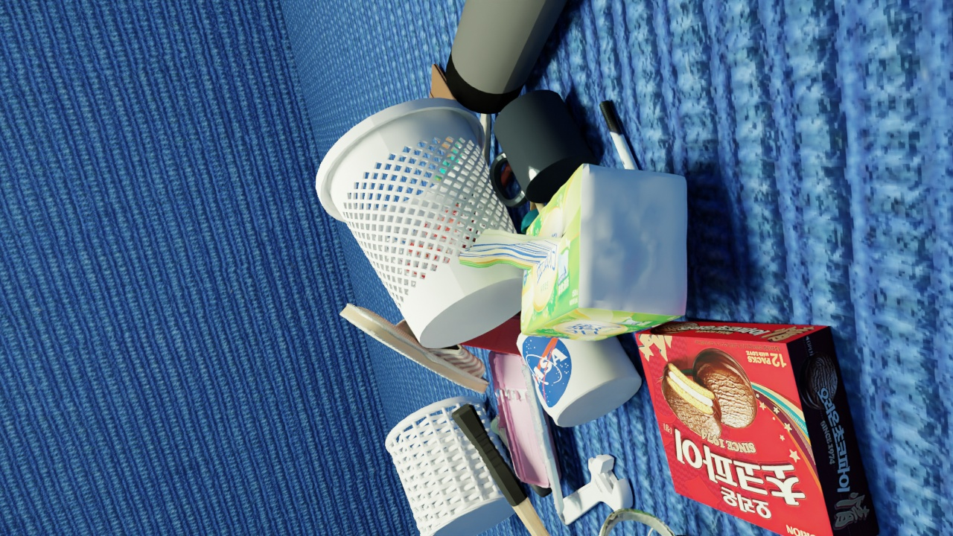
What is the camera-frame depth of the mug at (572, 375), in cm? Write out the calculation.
Edges: (532, 378), (641, 378)
Physical size across the view ≈ 10.8 cm
Size in pixels = 641 - 532 = 109 px
Focal length ≈ 680 px
Distance = focal length · physical size / size in pixels = 680 · 10.8 / 109 = 67.4 cm
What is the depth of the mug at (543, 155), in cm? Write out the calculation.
Edges: (507, 104), (555, 192)
Physical size across the view ≈ 9.5 cm
Size in pixels = √((555 - 507)² + (192 - 104)²) = 100 px
Distance = focal length · physical size / size in pixels = 680 · 9.5 / 100 = 64.6 cm
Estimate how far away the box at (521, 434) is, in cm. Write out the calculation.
Edges: (508, 354), (560, 517)
Physical size across the view ≈ 22.7 cm
Size in pixels = √((560 - 508)² + (517 - 354)²) = 171 px
Distance = focal length · physical size / size in pixels = 680 · 22.7 / 171 = 90.3 cm
